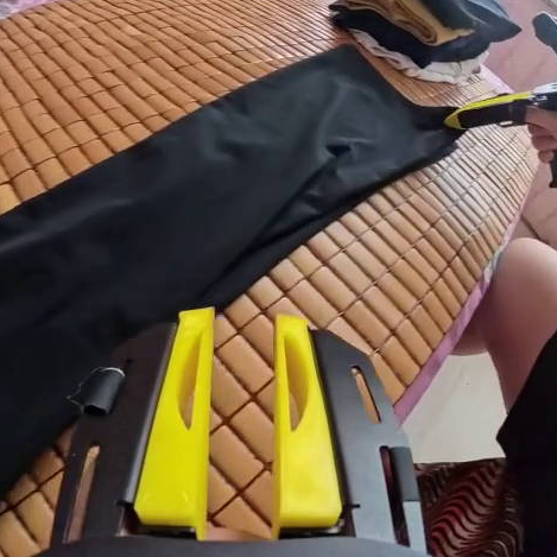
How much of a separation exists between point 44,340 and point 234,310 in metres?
0.134

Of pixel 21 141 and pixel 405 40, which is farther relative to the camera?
pixel 405 40

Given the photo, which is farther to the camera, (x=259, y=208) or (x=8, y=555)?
(x=259, y=208)

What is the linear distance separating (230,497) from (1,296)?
8.20 inches

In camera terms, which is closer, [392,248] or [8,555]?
[8,555]

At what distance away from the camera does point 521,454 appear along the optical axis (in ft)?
0.924

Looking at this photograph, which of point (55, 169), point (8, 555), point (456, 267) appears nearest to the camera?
point (8, 555)

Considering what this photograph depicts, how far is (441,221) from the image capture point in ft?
1.177

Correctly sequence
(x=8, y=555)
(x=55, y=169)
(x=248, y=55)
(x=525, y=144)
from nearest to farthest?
(x=8, y=555)
(x=55, y=169)
(x=248, y=55)
(x=525, y=144)

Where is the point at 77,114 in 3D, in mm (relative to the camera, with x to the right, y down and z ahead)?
(-210, -182, 298)

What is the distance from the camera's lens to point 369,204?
333 mm

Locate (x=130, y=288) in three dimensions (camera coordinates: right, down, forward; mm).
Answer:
(-100, 5, 213)

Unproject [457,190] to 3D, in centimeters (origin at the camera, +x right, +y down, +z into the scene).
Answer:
(23.7, -11.9, 40.4)

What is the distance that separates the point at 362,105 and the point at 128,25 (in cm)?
38.3

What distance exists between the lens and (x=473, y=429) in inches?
36.67

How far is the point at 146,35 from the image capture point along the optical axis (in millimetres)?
408

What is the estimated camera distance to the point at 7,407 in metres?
0.154

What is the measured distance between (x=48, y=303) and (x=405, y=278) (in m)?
0.294

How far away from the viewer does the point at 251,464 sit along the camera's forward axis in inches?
7.47

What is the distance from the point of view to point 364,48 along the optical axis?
566mm

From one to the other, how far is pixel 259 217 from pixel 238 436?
171 mm

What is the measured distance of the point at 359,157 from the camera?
0.362m

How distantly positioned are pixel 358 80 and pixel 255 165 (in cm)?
30.0
